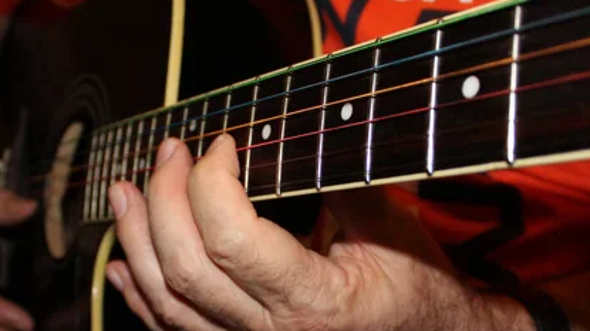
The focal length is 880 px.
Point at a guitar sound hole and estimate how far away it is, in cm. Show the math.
Location: (63, 192)
Endpoints: (56, 257), (73, 122)
Size in the image = √((73 − 56)² + (257 − 122)²) = 136 px
True size ≈ 9.5 cm
Depth = focal length × true size / size in the image = 880 × 9.5 / 136 = 61.5 cm
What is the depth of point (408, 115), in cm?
35.2
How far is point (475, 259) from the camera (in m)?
0.52
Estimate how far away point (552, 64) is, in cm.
31.7
